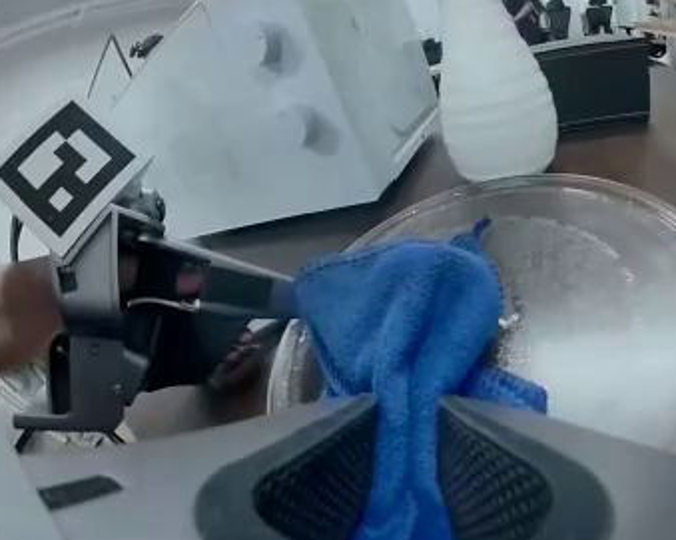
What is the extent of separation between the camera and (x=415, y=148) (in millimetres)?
348

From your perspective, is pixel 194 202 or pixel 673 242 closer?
pixel 673 242

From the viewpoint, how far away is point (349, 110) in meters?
0.241

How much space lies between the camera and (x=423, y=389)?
0.105 metres

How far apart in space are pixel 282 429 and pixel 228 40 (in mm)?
305

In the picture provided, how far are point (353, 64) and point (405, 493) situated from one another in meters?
0.310

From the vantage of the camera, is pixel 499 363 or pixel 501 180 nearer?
pixel 499 363

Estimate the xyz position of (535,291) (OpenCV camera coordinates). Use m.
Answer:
(0.105, 0.013, 0.140)

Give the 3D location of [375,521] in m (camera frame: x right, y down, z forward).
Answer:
(0.010, 0.099, 0.100)

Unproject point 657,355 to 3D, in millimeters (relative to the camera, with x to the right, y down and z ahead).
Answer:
(130, 40, 80)

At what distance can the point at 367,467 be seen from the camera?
0.334 feet

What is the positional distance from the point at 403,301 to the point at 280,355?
0.350ft

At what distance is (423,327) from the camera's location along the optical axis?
0.369ft

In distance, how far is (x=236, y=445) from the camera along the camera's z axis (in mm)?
73

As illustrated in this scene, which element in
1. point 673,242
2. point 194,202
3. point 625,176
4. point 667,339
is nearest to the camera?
point 667,339

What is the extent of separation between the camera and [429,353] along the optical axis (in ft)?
0.358

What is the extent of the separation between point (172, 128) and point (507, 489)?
0.453 meters

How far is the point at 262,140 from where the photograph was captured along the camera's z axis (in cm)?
29.6

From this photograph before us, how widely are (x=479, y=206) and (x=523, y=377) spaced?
14.3 cm

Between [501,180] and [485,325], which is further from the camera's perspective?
[501,180]

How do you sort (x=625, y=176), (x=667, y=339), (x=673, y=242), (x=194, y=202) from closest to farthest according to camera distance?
(x=667, y=339)
(x=673, y=242)
(x=625, y=176)
(x=194, y=202)

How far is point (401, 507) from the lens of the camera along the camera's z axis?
10.0 centimetres

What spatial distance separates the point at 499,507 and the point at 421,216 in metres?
0.210
